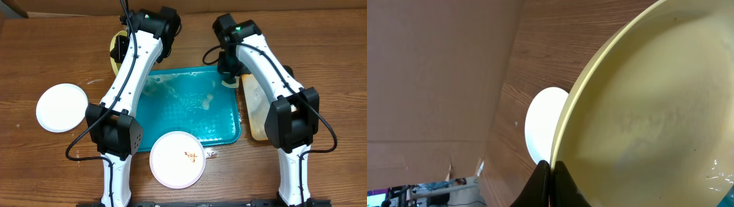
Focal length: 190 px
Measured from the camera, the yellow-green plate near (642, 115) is 122 mm away.
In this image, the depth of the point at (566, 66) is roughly 431 mm.
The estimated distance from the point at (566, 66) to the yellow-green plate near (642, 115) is 323 mm.
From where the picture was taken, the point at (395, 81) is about 478 mm away.
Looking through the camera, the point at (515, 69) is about 607 mm away.
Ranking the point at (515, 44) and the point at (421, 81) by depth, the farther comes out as the point at (515, 44).
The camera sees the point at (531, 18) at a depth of 571 mm.
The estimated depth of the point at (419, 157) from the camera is 567 mm.
